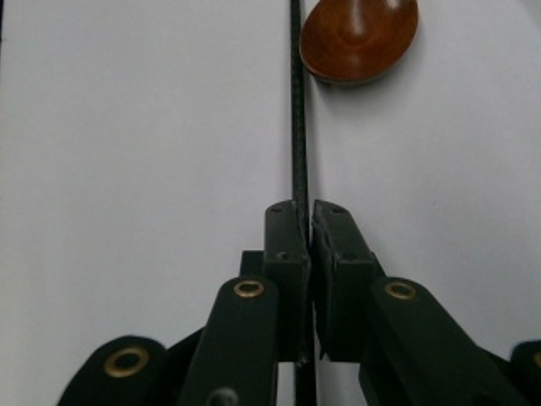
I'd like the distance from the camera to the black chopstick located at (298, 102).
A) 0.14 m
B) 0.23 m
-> A) 0.14 m
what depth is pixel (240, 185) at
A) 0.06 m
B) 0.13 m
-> B) 0.13 m
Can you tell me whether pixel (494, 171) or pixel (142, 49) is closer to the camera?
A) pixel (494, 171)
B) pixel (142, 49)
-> A) pixel (494, 171)
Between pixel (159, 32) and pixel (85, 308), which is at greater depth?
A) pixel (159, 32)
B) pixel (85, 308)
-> A) pixel (159, 32)
